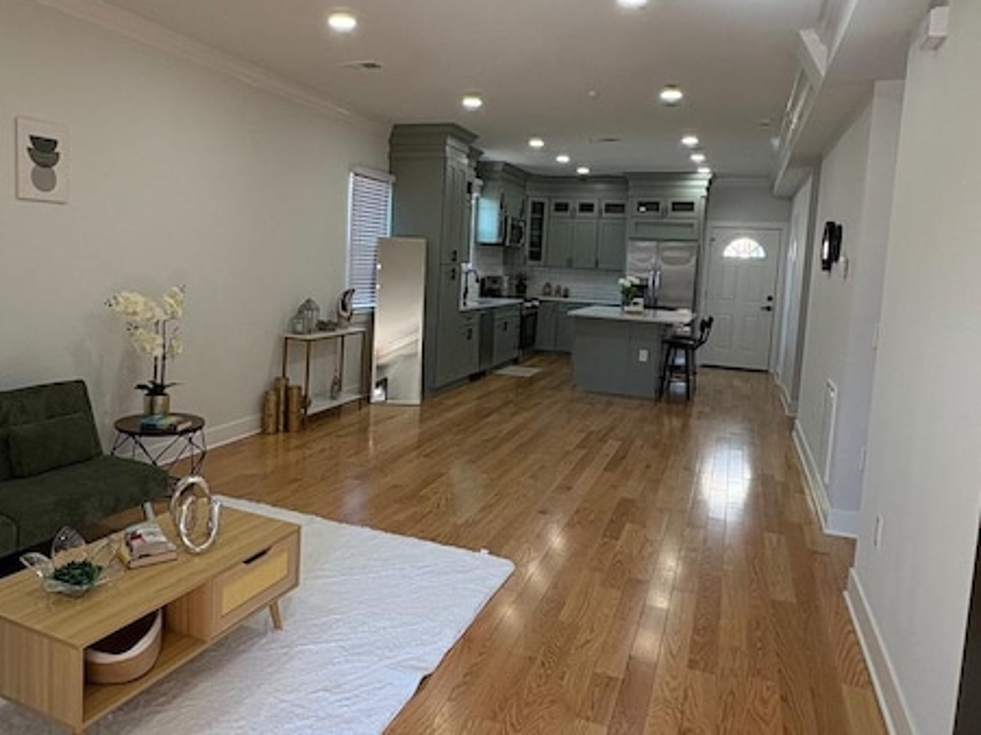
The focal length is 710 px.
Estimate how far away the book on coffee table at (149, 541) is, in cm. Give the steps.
Opposite edges: (120, 554), (174, 542)
Real span ≈ 18.9 cm
Span in the image = √((174 - 120)² + (554 - 542)²) = 55 px
Distance from the camera = focal length · real span / span in the image = 710 · 18.9 / 55 = 244.0 cm
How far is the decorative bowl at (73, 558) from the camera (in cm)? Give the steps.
Opposite edges: (19, 561), (114, 561)
Real span ≈ 29.7 cm
Span in the image = 114 - 19 = 95 px
Distance from the camera = focal length · real span / span in the image = 710 · 29.7 / 95 = 222.0 cm
